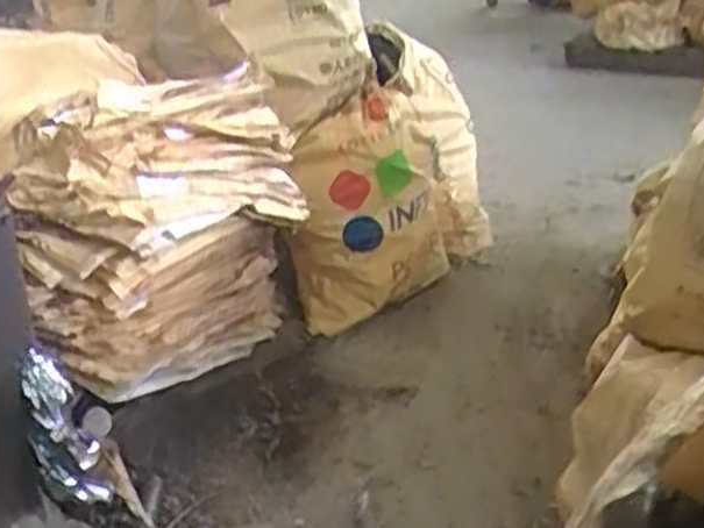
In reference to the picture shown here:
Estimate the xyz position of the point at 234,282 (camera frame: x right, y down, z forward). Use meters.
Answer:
(-0.196, 0.030, 1.539)

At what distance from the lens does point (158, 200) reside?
1.263 m

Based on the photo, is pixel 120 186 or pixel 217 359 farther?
pixel 217 359

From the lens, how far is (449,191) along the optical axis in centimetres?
202.3

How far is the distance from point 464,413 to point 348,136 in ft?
1.830

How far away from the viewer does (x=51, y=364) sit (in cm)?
125.6

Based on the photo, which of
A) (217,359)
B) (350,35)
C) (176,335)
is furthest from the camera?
(350,35)

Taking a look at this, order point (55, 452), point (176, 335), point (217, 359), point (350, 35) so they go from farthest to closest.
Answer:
point (350, 35), point (217, 359), point (176, 335), point (55, 452)

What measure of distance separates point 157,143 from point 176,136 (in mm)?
29

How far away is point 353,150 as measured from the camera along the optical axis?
1765 mm

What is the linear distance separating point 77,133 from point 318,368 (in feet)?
2.347

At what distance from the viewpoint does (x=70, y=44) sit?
63.25 inches

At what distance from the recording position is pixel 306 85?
70.20 inches

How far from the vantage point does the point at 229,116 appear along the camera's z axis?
142.9 centimetres

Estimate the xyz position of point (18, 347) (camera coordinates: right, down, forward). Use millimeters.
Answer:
(-443, 111, 1215)

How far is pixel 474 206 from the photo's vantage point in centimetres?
207.3

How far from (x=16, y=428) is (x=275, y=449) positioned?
1.480ft

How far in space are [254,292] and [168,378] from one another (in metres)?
0.269

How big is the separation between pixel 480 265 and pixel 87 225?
105.7 cm

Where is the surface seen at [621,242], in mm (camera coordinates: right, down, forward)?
(623, -50, 2153)

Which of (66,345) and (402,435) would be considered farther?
(402,435)

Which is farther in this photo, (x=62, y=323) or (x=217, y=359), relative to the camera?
(x=217, y=359)

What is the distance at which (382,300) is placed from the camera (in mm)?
1828
